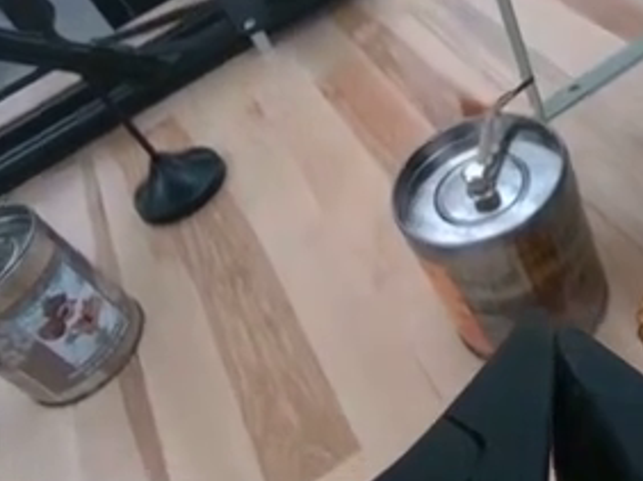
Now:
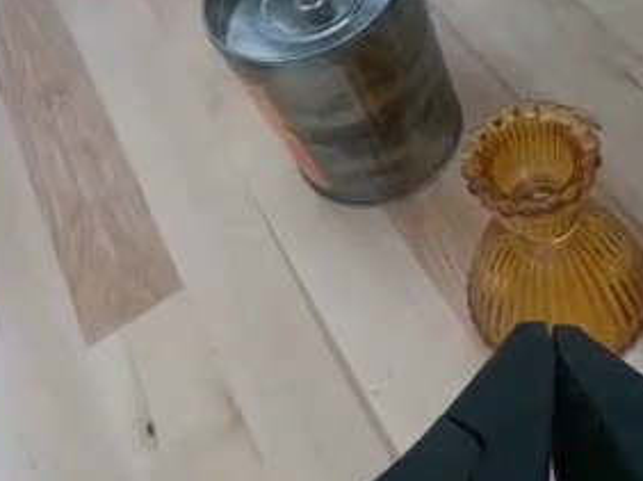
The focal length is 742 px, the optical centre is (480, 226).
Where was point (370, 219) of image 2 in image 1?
hidden
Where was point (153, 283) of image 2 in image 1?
[332, 446]
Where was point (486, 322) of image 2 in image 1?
out of view
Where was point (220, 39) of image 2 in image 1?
[405, 227]
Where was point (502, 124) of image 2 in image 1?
out of view
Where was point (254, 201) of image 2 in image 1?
[420, 367]
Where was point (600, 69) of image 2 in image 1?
out of view
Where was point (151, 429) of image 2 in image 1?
out of view
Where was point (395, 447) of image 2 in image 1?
out of view
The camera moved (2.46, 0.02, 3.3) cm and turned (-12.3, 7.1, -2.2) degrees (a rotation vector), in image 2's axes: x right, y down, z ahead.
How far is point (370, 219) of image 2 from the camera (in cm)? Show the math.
In image 1: hidden, so can't triangulate
Estimated depth: about 31.0 cm
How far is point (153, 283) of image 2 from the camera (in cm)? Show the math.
In image 1: (332, 446)
Lens distortion: small
Without the rotation = (332, 446) rotated by (12.3, -7.1, 2.2) degrees = (236, 277)
Shift in x = 236 - 153 = 83 px
Pixels from centre = 236 - 480 = -244 px
Depth = (focal length * move right - pixels from centre * move ahead) / shift = (742 * 2.46 - (-244) * 3.3) / 83 = (1825.32 - (-805.2)) / 83 = 2630.52 / 83 = 31.7 cm
